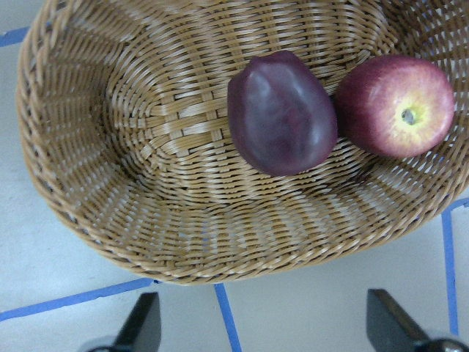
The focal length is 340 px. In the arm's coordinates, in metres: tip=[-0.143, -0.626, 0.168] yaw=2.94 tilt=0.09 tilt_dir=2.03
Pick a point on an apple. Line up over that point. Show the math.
Apple: pixel (394, 100)
Going straight down, the gripper lands at: (240, 211)
Error right in the picture ≈ 0.103 m
Error up in the picture ≈ 0.091 m
Picture right, in the arm's axes = (cos(yaw), sin(yaw)) = (cos(2.94), sin(2.94)) = (-0.980, 0.200)
Picture up, in the arm's axes = (-sin(yaw), cos(yaw)) = (-0.200, -0.980)
Move = error right × picture right + error up × picture up = 0.103 × (-0.980, 0.200) + 0.091 × (-0.200, -0.980) = (-0.119, -0.069) m
Target = tip + move = (-0.143, -0.626) + (-0.119, -0.069) = (-0.262, -0.695) m
Length of the move = √((-0.119)² + (-0.069)²) = 0.138 m
Lined up to begin with (within 0.02 m)? 0.138 ≥ 0.02, so no
